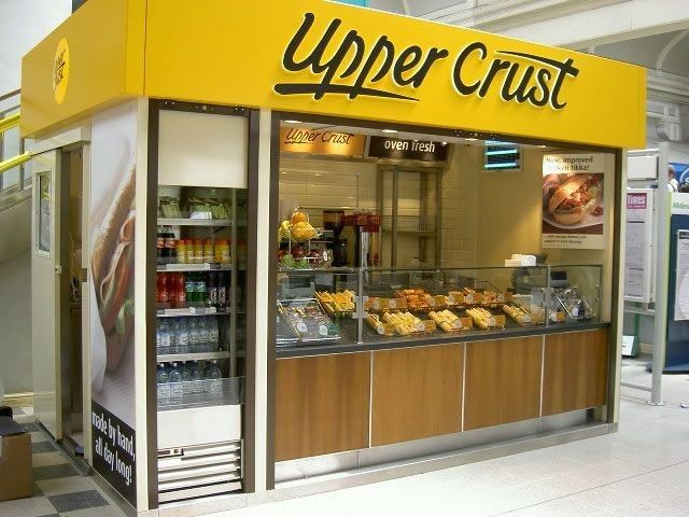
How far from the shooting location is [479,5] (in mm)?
8766

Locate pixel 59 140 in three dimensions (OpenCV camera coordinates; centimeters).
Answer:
(-199, -83, 559)

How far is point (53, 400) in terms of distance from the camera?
5.91 metres

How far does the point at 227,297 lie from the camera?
485cm

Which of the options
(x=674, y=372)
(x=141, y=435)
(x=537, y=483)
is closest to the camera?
(x=141, y=435)

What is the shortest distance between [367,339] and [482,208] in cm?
423

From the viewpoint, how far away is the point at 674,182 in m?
9.70

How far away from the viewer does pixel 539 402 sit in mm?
6199

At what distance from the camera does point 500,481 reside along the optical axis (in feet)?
17.3

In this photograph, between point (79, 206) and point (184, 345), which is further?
point (79, 206)

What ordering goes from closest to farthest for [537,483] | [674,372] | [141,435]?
1. [141,435]
2. [537,483]
3. [674,372]

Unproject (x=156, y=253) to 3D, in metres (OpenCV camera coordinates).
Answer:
(-1.04, -0.03, 4.41)

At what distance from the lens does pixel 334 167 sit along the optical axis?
878cm

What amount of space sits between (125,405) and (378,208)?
16.8ft

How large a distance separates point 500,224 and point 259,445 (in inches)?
190

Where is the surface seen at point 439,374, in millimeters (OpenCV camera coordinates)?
(668, 811, 5598)

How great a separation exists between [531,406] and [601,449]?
24.2 inches

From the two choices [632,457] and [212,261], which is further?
[632,457]

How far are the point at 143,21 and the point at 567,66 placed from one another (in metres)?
3.28

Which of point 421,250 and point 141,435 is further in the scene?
point 421,250

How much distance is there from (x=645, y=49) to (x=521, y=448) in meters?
7.08

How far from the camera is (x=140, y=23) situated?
4117 millimetres

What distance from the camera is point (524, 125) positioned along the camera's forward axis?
5.81 metres
